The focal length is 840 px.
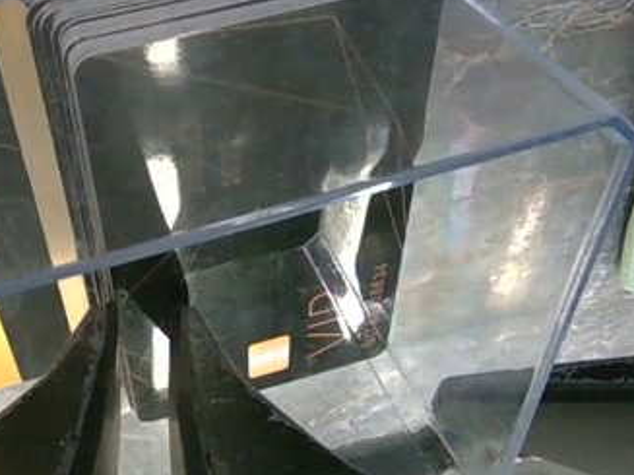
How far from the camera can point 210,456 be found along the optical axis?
0.267 feet

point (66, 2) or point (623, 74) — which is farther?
point (623, 74)

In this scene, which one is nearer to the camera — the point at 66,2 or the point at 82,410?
the point at 82,410

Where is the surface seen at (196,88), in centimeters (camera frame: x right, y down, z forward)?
(-1.7, -2.1, 11.5)

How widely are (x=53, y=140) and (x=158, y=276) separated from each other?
0.03 metres

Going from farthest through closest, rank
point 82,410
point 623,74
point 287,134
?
point 623,74 → point 287,134 → point 82,410

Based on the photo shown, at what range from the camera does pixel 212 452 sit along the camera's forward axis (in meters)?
0.08

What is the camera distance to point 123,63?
0.12m

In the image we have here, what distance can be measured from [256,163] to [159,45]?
0.02 meters

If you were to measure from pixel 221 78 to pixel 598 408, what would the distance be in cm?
8.2

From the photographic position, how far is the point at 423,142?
12.0cm

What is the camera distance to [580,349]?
27.2cm

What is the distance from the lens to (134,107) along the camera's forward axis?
0.377ft

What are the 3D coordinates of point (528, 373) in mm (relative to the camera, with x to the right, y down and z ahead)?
(33, 22, 146)

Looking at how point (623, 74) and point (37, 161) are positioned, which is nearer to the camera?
point (37, 161)

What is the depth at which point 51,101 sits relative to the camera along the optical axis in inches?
4.68

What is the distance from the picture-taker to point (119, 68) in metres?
0.12

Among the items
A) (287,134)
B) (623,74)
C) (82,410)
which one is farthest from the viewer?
(623,74)

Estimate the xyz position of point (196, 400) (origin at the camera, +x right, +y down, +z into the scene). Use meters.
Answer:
(-0.014, 0.019, 0.097)

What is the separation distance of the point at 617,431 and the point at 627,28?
0.08 meters

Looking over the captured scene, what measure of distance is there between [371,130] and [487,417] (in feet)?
0.21

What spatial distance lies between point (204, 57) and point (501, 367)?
0.08 m

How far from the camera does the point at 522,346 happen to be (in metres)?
0.15
